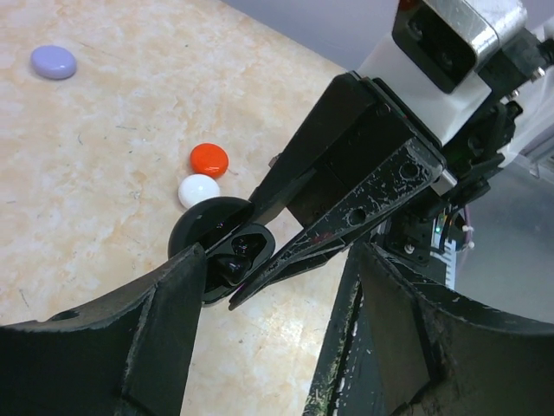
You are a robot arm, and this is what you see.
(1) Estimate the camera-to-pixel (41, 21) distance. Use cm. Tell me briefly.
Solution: The depth is 47.6 centimeters.
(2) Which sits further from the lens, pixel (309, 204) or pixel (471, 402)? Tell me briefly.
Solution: It would be pixel (309, 204).
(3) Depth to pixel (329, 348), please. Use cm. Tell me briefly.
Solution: 37.5 centimeters, roughly.
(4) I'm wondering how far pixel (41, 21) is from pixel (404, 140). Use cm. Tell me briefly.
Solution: 56.1 centimeters or so.
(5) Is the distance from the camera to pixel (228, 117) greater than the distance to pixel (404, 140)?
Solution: yes
